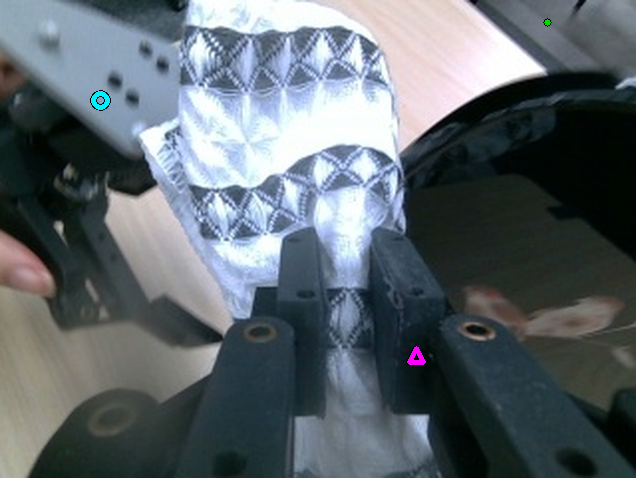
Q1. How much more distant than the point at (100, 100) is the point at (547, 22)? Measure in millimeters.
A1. 1366 mm

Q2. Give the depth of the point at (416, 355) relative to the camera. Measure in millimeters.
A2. 76 mm

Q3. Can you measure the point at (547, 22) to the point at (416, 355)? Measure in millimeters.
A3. 1788 mm

